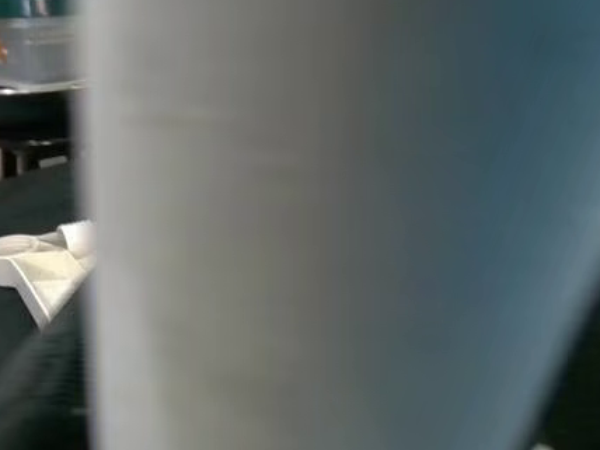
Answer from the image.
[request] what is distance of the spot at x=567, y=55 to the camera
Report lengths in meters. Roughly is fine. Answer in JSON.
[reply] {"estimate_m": 0.05}
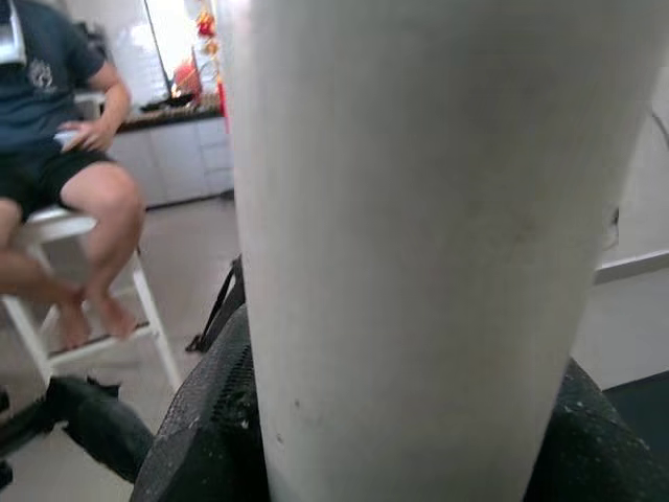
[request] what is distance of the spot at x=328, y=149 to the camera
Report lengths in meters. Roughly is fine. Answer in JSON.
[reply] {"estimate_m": 0.05}
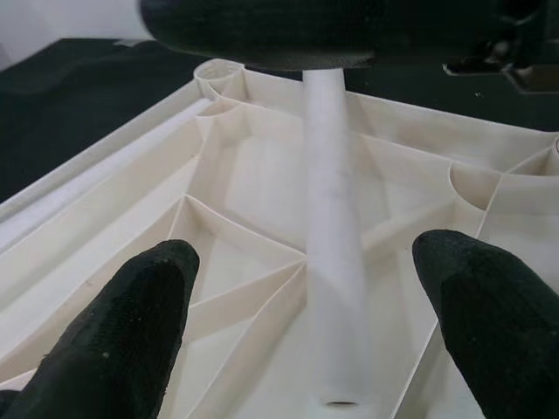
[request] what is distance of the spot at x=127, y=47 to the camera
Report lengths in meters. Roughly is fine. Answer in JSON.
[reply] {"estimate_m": 0.53}
